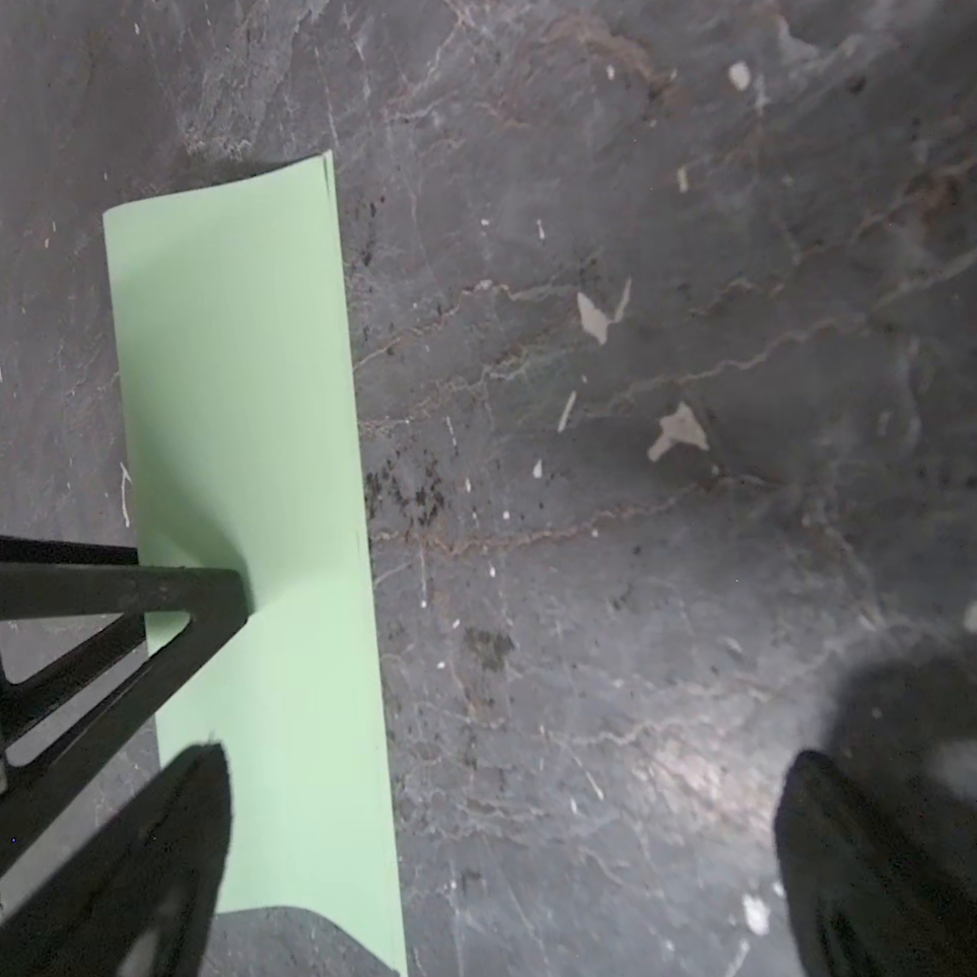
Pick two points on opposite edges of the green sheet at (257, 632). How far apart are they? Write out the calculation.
Actual size ≈ 20.6 cm
Edges: (217, 186), (283, 905)
Size in pixels = sqrt((283 - 217)^2 + (905 - 186)^2) = 722 px
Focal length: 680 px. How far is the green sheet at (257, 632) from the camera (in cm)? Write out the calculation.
Depth = focal length * actual size / size in pixels = 680 * 20.6 / 722 = 19.4 cm
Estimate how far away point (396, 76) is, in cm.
15.3
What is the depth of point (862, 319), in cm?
9.3
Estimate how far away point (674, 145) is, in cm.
10.9
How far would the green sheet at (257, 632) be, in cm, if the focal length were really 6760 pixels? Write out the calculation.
Depth = focal length * actual size / size in pixels = 6760 * 20.6 / 722 = 192.9 cm
